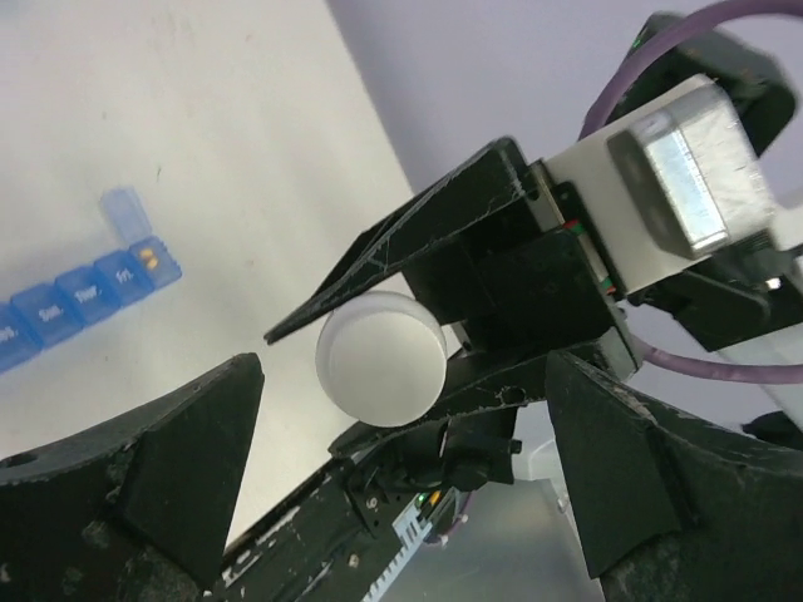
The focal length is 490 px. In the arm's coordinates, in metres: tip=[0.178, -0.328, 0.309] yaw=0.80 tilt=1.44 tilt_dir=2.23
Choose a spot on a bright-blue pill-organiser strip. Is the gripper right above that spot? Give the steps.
Bright-blue pill-organiser strip: at (52, 312)
Spot straight below the gripper: (349, 381)
Offset right in the picture ≈ -0.050 m
Offset up in the picture ≈ 0.094 m
Picture right, in the arm's axes = (cos(yaw), sin(yaw)) = (cos(0.80), sin(0.80)) = (0.697, 0.717)
Picture up, in the arm's axes = (-sin(yaw), cos(yaw)) = (-0.717, 0.697)
Move = offset right × picture right + offset up × picture up = -0.050 × (0.697, 0.717) + 0.094 × (-0.717, 0.697) = (-0.102, 0.030) m
New position = tip + move = (0.178, -0.328) + (-0.102, 0.030) = (0.076, -0.298) m
Distance to move = √((-0.102)² + 0.030²) = 0.106 m
Lined up (within 0.02 m)? 0.106 ≥ 0.02, so no
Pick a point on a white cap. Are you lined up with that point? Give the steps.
White cap: at (380, 354)
Spot straight below the gripper: (349, 381)
Offset right in the picture ≈ 0.004 m
Offset up in the picture ≈ 0.008 m
Picture right, in the arm's axes = (cos(yaw), sin(yaw)) = (cos(0.80), sin(0.80)) = (0.697, 0.717)
Picture up, in the arm's axes = (-sin(yaw), cos(yaw)) = (-0.717, 0.697)
Move = offset right × picture right + offset up × picture up = 0.004 × (0.697, 0.717) + 0.008 × (-0.717, 0.697) = (-0.003, 0.008) m
New position = tip + move = (0.178, -0.328) + (-0.003, 0.008) = (0.175, -0.320) m
Distance to move = √((-0.003)² + 0.008²) = 0.009 m
Lined up (within 0.02 m)? 0.009 < 0.02, so yes
